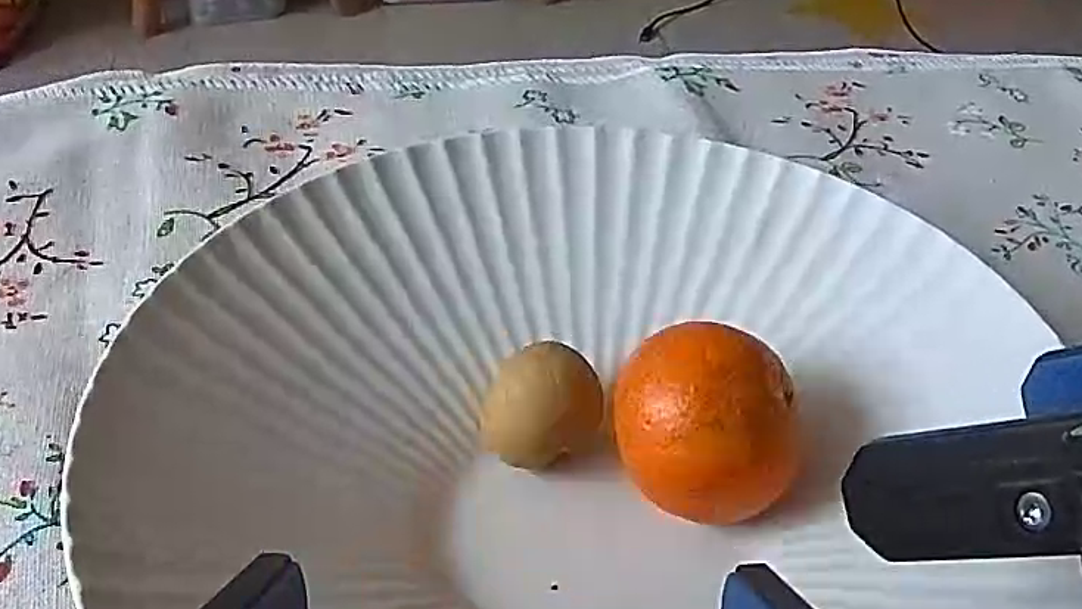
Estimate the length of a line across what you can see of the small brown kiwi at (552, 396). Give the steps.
True span: about 2.8 cm
Edge pixels: (517, 468), (576, 350)
Span in the image = sqrt((576 - 517)^2 + (468 - 350)^2) = 132 px
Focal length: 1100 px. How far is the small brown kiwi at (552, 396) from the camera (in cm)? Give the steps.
Distance from the camera = focal length * true span / span in the image = 1100 * 2.8 / 132 = 23.3 cm
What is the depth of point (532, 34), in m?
1.149
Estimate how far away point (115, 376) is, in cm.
21.5
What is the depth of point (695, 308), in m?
0.268
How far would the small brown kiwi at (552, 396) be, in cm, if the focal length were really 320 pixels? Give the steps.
Distance from the camera = focal length * true span / span in the image = 320 * 2.8 / 132 = 6.8 cm
